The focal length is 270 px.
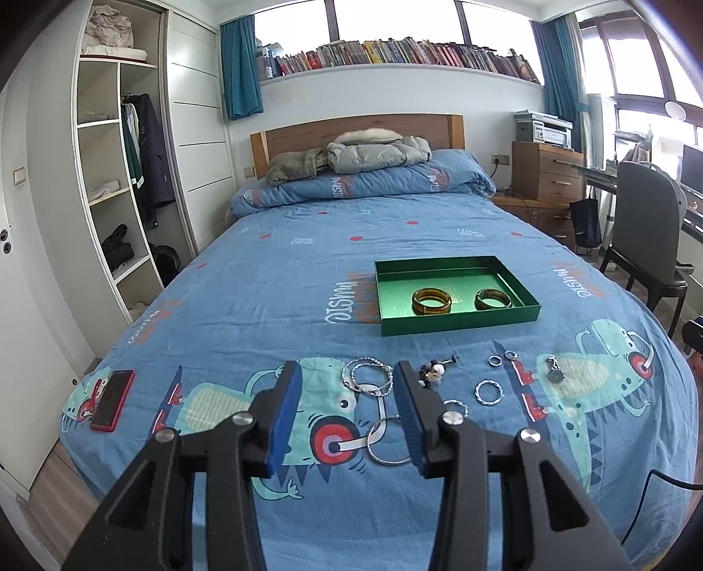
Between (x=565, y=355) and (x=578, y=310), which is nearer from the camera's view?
(x=565, y=355)

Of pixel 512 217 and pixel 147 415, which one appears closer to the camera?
pixel 147 415

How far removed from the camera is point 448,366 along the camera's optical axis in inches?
14.53

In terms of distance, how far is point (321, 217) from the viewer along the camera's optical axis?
3.751 ft

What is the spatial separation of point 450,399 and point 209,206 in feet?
5.899

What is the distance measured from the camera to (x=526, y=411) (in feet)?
0.908

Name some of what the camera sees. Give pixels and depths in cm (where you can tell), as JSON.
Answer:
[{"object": "bed", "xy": [273, 281], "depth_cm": 66.6}, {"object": "small rings", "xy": [495, 360]}, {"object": "silver bangles", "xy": [367, 376]}, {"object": "beaded charm", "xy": [433, 374], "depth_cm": 34.7}, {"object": "green tray", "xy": [457, 323], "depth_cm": 42.0}]

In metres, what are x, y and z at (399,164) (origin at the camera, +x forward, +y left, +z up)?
(1.385, -0.291, 0.744)

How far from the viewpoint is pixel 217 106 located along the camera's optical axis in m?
1.499

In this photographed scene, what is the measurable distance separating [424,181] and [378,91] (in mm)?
879

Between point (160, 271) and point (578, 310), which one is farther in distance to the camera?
point (160, 271)

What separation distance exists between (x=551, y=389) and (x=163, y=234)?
1909 mm

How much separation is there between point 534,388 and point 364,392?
250mm

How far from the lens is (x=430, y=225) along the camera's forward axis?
0.931m

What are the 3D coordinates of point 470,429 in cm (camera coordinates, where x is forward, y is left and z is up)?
(6.8, -3.7, -4.0)

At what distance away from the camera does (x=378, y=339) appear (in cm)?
43.6

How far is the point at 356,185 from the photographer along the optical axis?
139.7cm

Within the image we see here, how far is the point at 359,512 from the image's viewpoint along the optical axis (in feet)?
0.716
